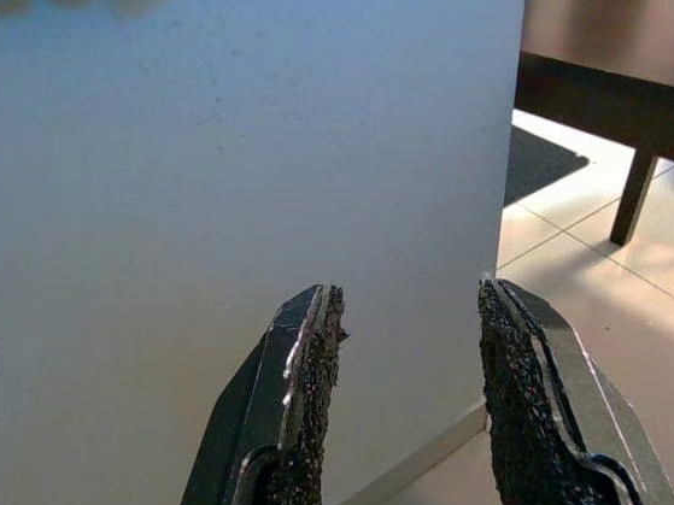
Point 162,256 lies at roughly 383mm from the camera.
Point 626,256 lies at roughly 1145mm from the camera.
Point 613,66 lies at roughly 439mm from the camera.
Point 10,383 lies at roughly 365mm from the camera.
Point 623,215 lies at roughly 1135mm from the camera.
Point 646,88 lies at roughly 416mm from the camera.
